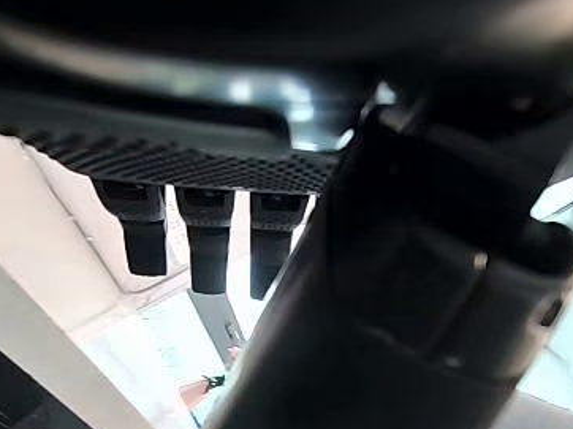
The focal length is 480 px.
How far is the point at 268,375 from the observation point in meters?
0.064

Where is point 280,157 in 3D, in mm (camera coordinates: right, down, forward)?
(-1, -8, 73)

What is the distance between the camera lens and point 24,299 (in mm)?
274

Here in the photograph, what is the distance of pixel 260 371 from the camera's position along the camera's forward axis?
0.214ft

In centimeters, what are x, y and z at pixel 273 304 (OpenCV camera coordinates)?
(-0.2, 1.3, 6.6)

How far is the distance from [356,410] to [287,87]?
4.1 centimetres

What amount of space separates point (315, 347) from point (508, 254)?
2.6 cm

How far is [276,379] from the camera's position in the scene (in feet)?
0.209

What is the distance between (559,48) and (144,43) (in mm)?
42

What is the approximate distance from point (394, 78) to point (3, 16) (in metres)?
0.039

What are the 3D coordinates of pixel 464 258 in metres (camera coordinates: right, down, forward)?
(0.021, 0.005, 0.055)

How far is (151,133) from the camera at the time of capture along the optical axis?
2.68 inches

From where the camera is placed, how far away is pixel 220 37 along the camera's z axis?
51 mm

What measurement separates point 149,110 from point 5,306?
26.1cm

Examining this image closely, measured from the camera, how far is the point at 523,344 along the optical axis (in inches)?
2.26

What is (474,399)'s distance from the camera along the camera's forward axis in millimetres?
58

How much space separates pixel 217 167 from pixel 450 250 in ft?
0.131

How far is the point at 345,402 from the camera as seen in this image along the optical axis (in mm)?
61
